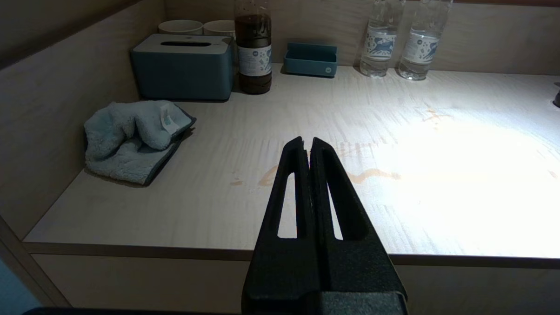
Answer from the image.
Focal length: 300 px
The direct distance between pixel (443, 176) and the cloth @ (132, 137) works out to 42.7 centimetres.
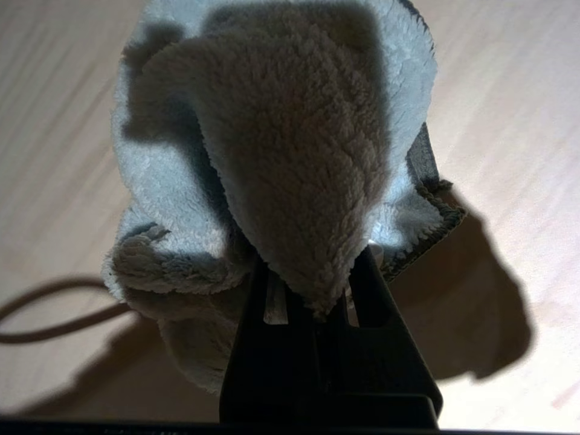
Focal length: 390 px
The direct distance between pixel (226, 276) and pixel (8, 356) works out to 14.1 centimetres.
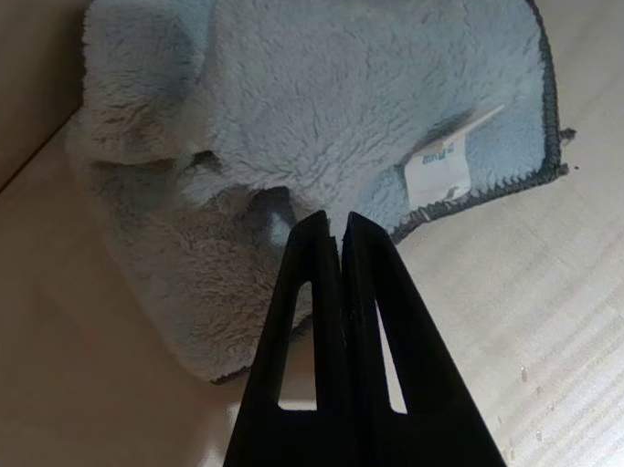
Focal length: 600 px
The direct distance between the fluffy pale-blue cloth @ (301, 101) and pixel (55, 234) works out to 10.4 centimetres.
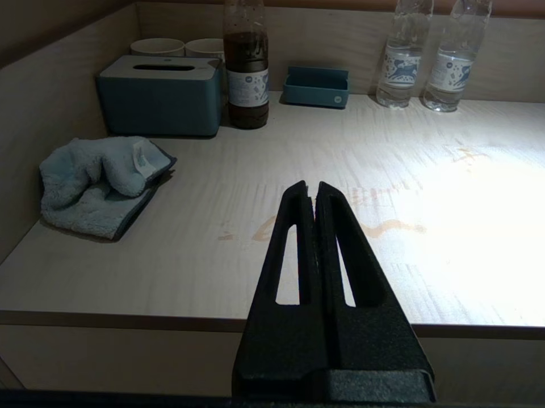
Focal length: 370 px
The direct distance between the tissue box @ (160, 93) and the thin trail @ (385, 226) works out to 34.3 centimetres.
